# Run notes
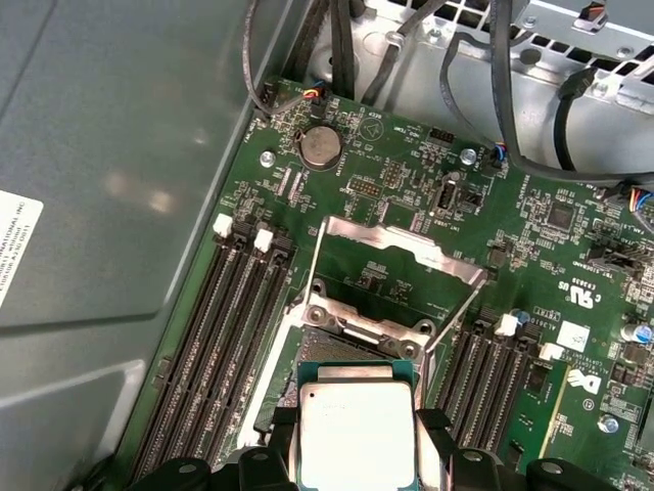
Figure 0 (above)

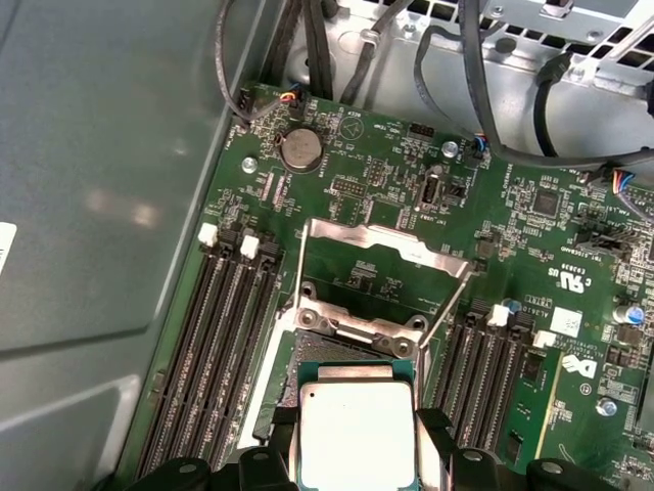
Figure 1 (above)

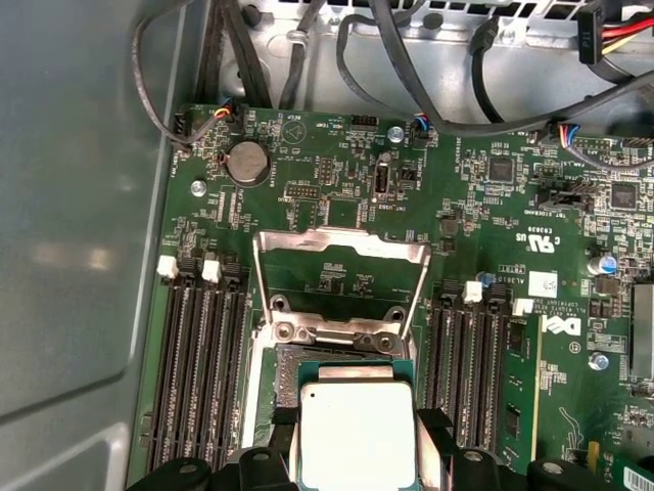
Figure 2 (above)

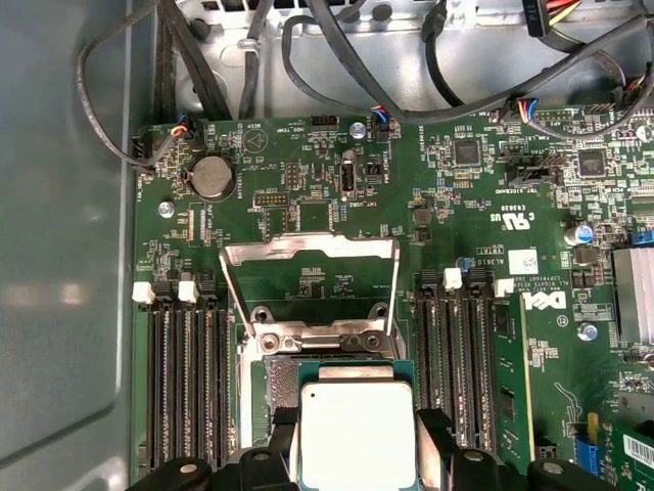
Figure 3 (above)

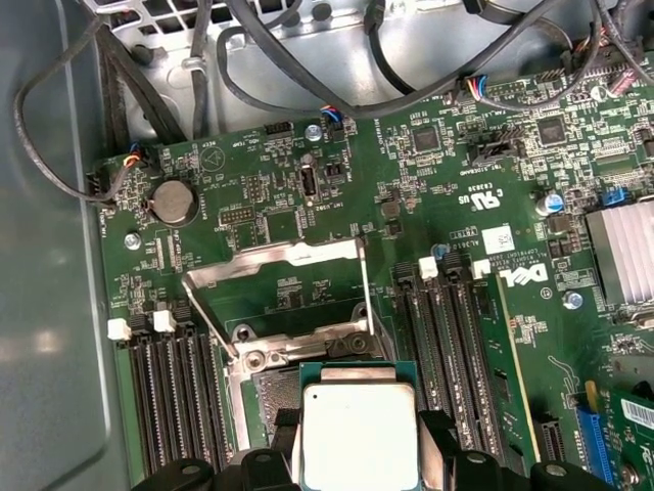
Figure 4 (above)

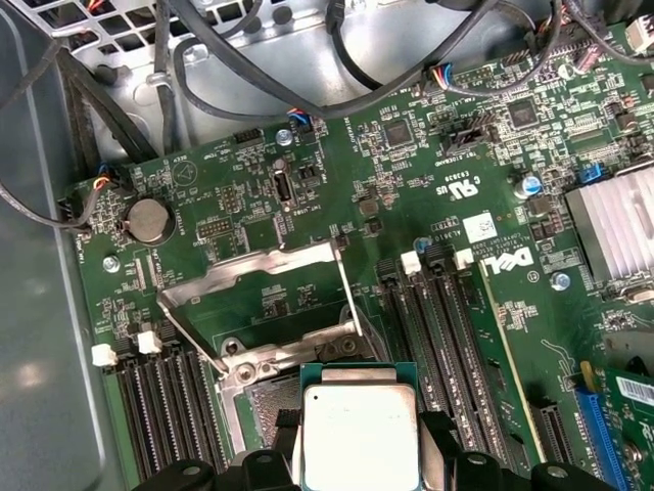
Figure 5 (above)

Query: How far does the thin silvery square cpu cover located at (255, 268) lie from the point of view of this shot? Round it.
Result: The depth is 18 centimeters.
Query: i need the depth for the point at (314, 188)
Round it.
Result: The depth is 19 centimeters.
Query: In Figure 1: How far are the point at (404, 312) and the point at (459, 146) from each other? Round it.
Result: approx 9 centimeters
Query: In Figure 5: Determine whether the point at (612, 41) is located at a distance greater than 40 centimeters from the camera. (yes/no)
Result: no
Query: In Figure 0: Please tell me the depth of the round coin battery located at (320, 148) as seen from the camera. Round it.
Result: That's 20 centimeters.
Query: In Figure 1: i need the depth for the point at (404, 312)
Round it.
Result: It's 19 centimeters away.
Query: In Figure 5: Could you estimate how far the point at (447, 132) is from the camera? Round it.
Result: About 19 centimeters.
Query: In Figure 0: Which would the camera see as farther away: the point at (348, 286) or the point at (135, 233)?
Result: The point at (348, 286) is the farther one.
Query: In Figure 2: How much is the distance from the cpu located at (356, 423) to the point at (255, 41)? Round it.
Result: approx 21 centimeters
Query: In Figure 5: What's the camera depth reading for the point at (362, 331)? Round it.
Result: 17 centimeters.
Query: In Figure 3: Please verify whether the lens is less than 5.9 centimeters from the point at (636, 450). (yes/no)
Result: no
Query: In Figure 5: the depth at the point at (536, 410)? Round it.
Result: About 17 centimeters from the camera.
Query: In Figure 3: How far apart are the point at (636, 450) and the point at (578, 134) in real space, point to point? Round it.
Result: Approximately 13 centimeters.
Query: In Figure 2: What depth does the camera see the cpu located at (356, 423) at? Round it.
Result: Around 14 centimeters.
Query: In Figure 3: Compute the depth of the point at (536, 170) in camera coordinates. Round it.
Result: That's 18 centimeters.
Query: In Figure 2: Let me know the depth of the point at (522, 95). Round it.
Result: About 21 centimeters.
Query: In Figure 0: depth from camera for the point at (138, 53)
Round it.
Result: It's 12 centimeters away.
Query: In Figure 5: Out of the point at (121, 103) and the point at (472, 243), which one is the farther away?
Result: The point at (121, 103) sits farther back.
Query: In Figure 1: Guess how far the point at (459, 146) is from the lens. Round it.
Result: 20 centimeters, roughly.
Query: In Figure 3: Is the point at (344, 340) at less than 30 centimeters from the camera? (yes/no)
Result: yes
